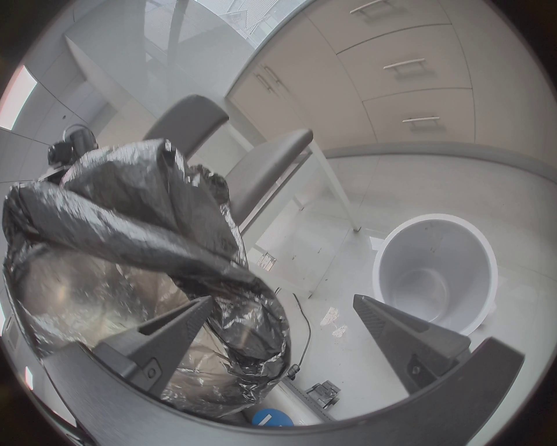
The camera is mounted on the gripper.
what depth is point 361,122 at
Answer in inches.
22.4 in.
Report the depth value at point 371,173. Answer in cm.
69.3 cm.
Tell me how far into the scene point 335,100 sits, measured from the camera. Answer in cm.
54.6 cm.
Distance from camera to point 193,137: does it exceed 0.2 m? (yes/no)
Yes.
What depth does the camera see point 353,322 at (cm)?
39.1 cm.
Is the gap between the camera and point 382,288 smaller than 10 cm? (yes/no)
No.
